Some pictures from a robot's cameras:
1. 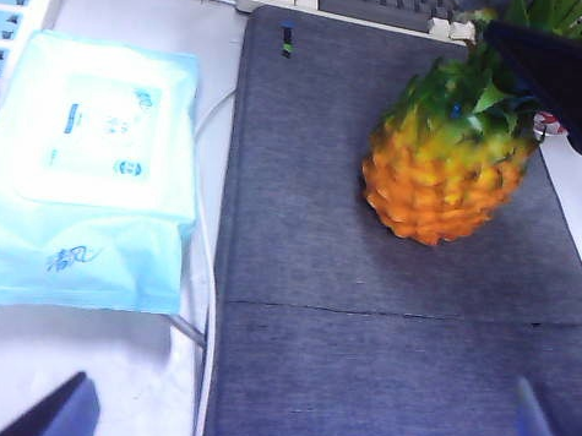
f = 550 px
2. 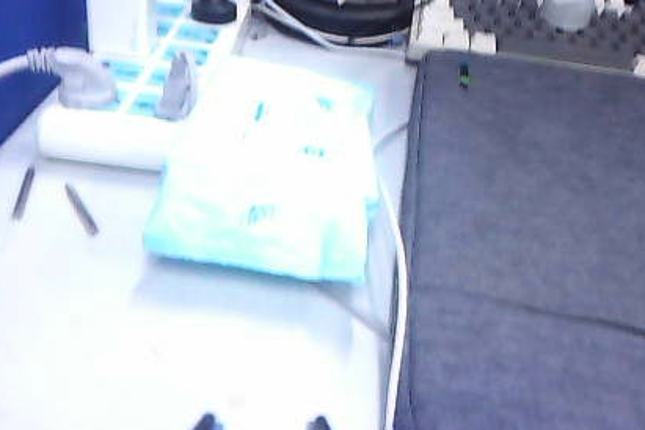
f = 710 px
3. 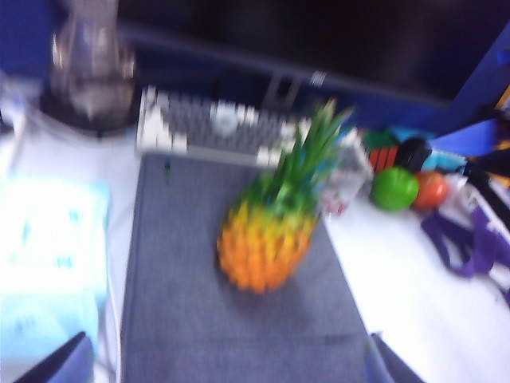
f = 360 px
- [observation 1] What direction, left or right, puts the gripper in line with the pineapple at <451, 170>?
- For the pineapple at <451, 170>, it's right.
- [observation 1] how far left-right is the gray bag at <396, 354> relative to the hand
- Should be 0.031 metres right.
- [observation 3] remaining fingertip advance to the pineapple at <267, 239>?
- 0.237 metres in the pointing direction.
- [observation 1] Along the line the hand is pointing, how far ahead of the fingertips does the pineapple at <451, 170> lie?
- I'd say 0.234 metres.
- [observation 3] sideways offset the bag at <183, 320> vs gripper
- It's 0.072 metres left.
